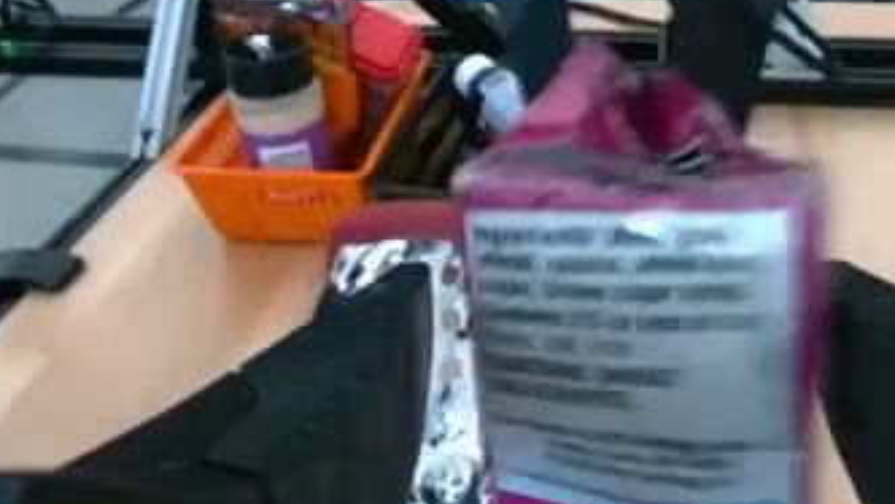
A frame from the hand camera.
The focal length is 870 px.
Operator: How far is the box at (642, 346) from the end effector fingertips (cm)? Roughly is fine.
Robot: approximately 1 cm
